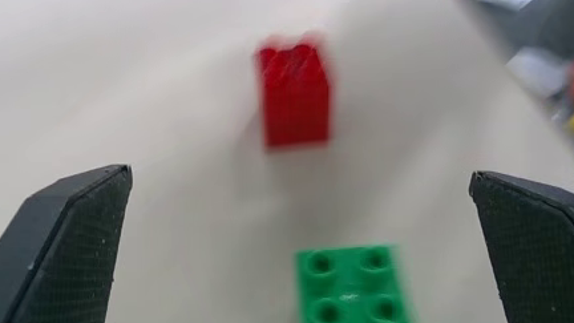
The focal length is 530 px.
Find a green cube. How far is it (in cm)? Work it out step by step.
Pixel: (354, 310)
Edges: (301, 322), (408, 315)
Apparent size = √((408 − 301)² + (322 − 315)²) = 107 px
True size ≈ 3.0 cm
Distance = focal length × true size ÷ apparent size = 530 × 3.0 ÷ 107 = 14.9 cm
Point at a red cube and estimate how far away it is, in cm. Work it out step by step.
Pixel: (295, 91)
Edges: (290, 42), (300, 144)
Apparent size = √((300 − 290)² + (144 − 42)²) = 102 px
True size ≈ 4.8 cm
Distance = focal length × true size ÷ apparent size = 530 × 4.8 ÷ 102 = 24.9 cm
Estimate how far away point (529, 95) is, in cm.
26.1
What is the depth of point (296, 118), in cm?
23.9
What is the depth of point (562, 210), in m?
0.076
